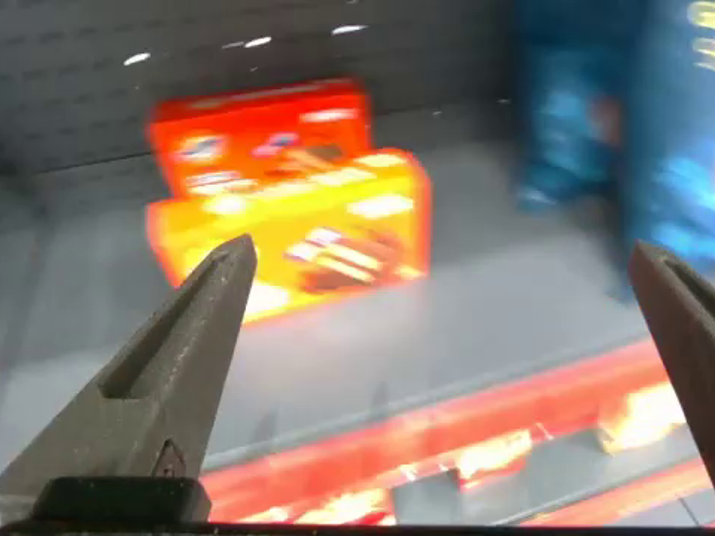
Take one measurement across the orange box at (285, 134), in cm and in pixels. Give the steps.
True span ≈ 18.4 cm
Opposite edges: (155, 152), (368, 124)
Apparent span = sqrt((368 - 155)^2 + (152 - 124)^2) = 215 px
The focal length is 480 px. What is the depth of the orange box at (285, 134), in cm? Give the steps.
Depth = focal length * true span / apparent span = 480 * 18.4 / 215 = 41.1 cm
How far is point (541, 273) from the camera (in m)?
0.406
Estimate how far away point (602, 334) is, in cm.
36.0
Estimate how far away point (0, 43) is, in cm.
35.3
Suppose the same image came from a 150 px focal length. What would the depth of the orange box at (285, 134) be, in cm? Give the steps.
Depth = focal length * true span / apparent span = 150 * 18.4 / 215 = 12.8 cm
